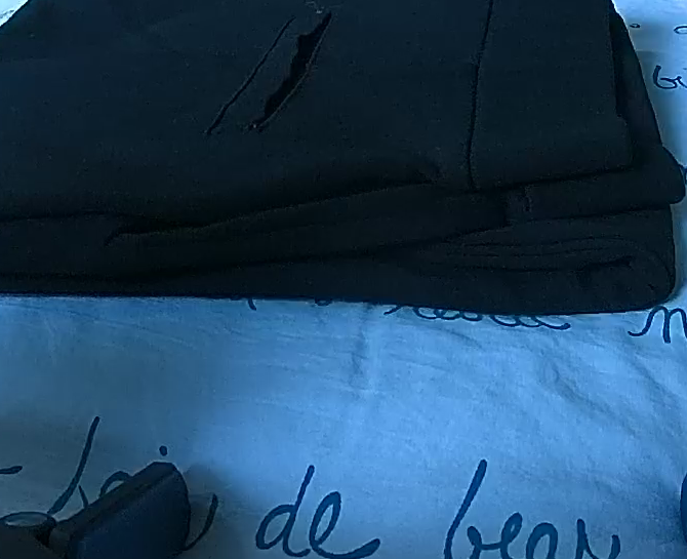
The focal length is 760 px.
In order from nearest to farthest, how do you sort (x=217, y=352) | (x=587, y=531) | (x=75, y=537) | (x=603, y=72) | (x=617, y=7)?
(x=75, y=537), (x=587, y=531), (x=217, y=352), (x=603, y=72), (x=617, y=7)

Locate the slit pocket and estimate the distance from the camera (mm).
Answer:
(272,72), 238 mm

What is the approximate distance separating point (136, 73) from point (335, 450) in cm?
16.1

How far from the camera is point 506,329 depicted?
0.165 m

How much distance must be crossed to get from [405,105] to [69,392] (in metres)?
0.120

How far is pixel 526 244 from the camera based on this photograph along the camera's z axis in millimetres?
175

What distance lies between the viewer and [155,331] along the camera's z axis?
0.584ft

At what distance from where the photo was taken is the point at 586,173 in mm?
189

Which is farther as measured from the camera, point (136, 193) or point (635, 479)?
point (136, 193)

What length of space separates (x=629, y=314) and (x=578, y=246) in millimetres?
20

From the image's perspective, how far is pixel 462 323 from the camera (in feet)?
0.554

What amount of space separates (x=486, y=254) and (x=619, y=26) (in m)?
0.141

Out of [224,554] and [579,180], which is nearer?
[224,554]

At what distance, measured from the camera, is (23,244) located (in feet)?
0.609

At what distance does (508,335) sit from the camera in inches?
6.45

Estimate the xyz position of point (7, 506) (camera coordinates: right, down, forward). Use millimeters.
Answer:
(-70, 45, 143)

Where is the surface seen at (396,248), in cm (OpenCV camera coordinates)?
(1.2, -0.7, 17.9)

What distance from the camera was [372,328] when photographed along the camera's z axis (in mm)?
171
